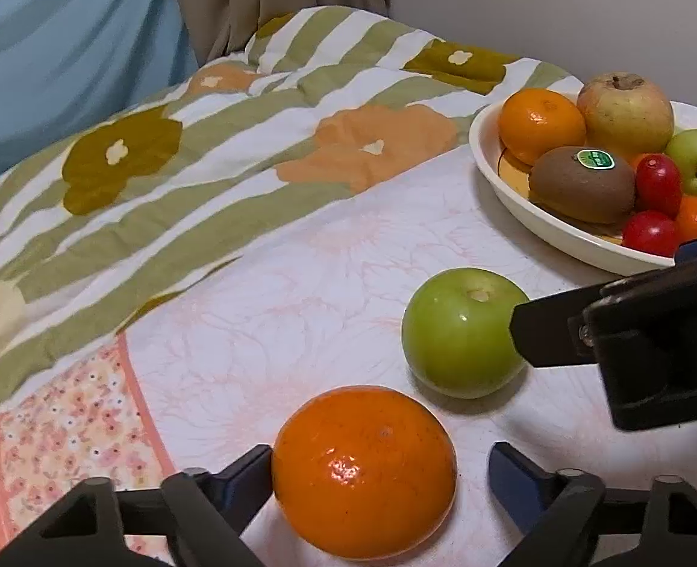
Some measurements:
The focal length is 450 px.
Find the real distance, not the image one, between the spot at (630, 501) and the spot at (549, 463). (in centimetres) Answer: 8.4 cm.
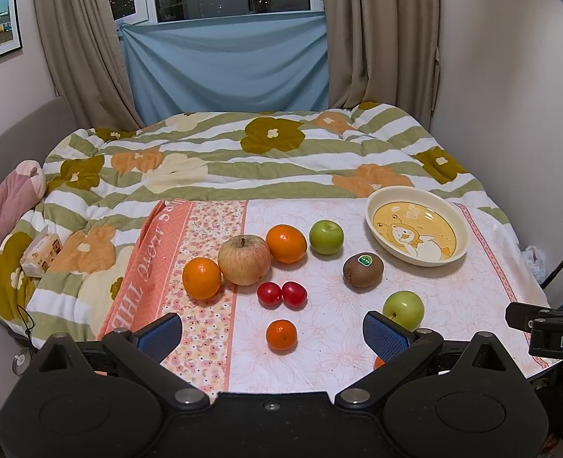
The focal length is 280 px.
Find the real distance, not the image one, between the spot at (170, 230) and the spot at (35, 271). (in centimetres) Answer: 53.1 cm.
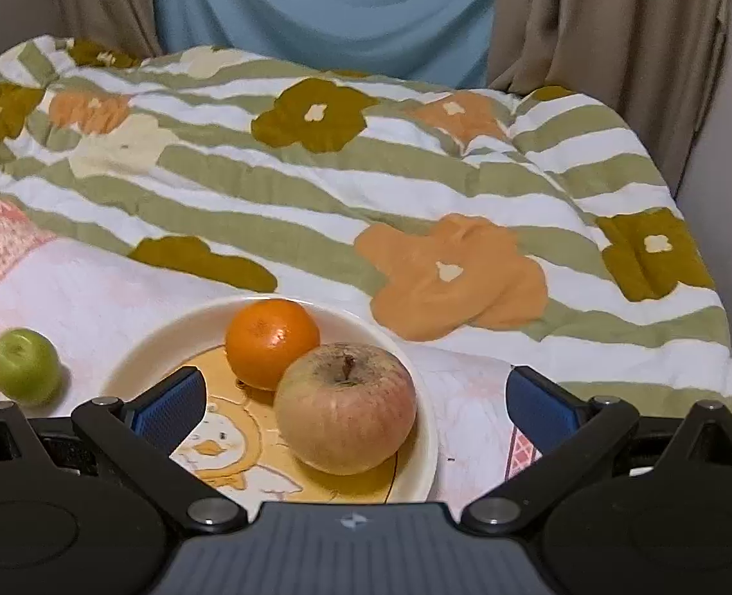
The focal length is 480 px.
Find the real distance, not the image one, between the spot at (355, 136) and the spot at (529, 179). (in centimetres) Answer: 31.7 cm.
